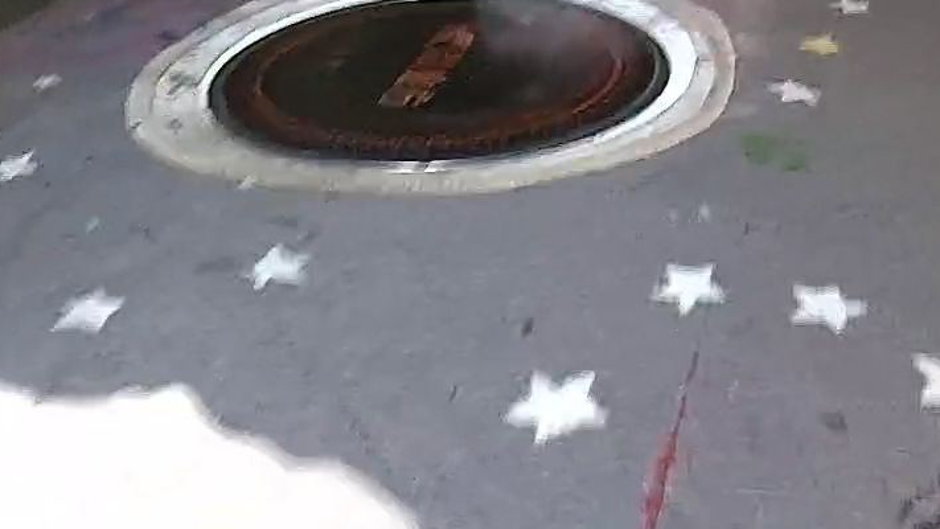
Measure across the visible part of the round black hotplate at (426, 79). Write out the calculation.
Real size ≈ 23.6 cm
Edges: (210, 91), (667, 66)
Apparent size = sqrt((667 - 210)^2 + (91 - 66)^2) = 458 px
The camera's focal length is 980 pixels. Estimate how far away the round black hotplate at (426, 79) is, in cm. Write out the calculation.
Distance = focal length * real size / apparent size = 980 * 23.6 / 458 = 50.5 cm
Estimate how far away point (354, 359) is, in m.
0.301
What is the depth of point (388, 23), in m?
0.554
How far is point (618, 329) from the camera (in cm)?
29.9
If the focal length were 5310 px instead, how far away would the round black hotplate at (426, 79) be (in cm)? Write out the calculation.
Distance = focal length * real size / apparent size = 5310 * 23.6 / 458 = 273.6 cm
